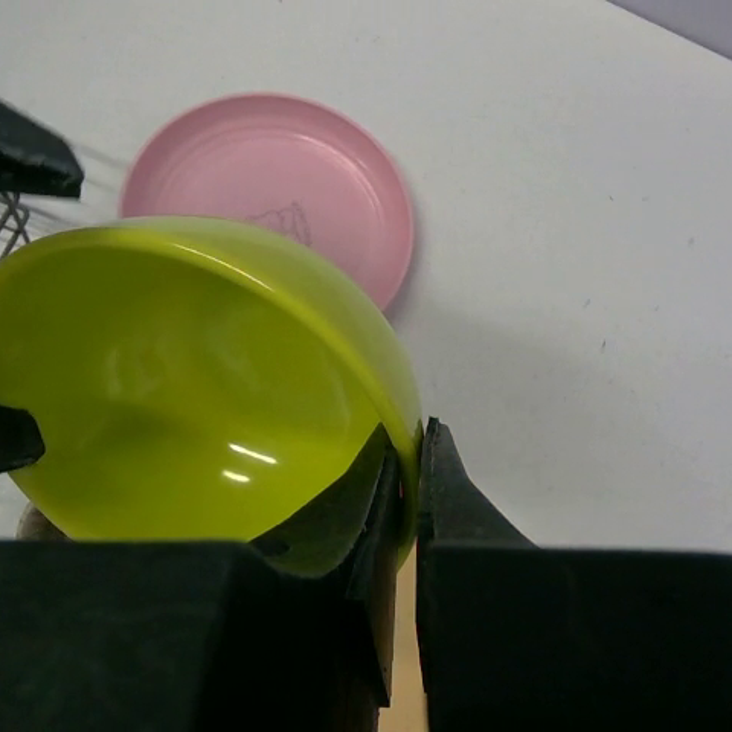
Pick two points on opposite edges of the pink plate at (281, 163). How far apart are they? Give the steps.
True span ≈ 18.9 cm
Opposite edges: (154, 136), (411, 228)
Apparent span = √((411 - 154)² + (228 - 136)²) = 273 px
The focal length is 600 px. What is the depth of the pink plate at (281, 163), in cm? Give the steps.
Depth = focal length · true span / apparent span = 600 · 18.9 / 273 = 41.5 cm
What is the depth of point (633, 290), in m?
0.498
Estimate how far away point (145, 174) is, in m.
0.410
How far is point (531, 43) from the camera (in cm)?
52.8
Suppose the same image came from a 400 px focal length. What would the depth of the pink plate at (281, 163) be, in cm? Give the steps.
Depth = focal length · true span / apparent span = 400 · 18.9 / 273 = 27.7 cm
